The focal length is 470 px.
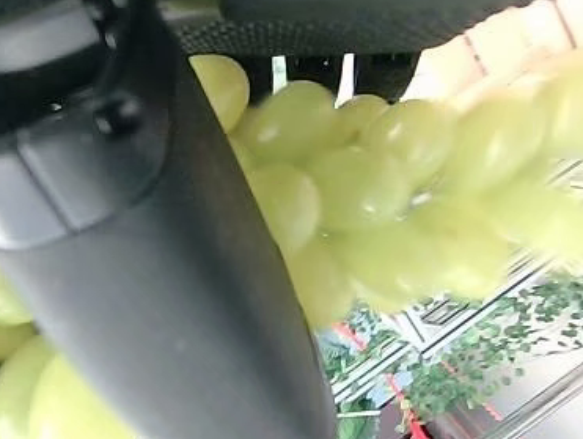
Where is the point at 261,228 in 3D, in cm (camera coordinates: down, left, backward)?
(0.1, 0.5, -7.7)

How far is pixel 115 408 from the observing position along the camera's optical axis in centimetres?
7.6

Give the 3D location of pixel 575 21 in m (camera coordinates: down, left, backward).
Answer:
(-0.203, -0.288, -0.494)

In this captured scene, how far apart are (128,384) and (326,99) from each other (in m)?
0.074

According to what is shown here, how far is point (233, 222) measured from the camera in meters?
0.069

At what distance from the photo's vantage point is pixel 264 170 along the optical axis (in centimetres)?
9.7

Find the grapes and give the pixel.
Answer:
(384,186)

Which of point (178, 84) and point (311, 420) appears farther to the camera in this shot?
point (311, 420)

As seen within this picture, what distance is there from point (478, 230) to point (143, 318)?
0.262ft

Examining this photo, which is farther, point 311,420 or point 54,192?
point 311,420

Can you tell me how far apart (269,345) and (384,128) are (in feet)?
0.181

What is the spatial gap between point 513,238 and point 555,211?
11 millimetres

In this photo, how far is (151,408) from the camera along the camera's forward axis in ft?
0.245

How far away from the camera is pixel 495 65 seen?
57.4 centimetres

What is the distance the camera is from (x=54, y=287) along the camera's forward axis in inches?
2.36

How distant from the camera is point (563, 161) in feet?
0.367

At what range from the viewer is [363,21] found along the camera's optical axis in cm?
7.2

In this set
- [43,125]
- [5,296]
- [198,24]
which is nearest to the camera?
[43,125]
